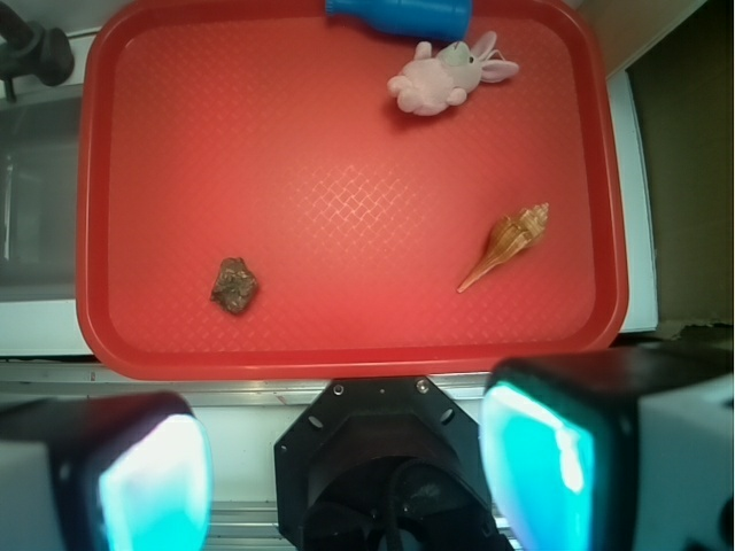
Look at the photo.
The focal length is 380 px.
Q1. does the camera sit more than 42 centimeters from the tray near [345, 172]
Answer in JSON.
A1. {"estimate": false}

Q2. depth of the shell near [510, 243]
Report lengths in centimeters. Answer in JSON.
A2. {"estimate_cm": 25.3}

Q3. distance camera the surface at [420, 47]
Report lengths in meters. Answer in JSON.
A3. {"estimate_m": 0.267}

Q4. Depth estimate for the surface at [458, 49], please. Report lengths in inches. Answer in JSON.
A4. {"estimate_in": 10.2}

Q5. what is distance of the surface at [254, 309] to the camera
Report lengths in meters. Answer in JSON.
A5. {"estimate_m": 0.280}

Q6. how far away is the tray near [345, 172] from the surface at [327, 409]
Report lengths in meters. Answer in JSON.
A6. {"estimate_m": 0.172}

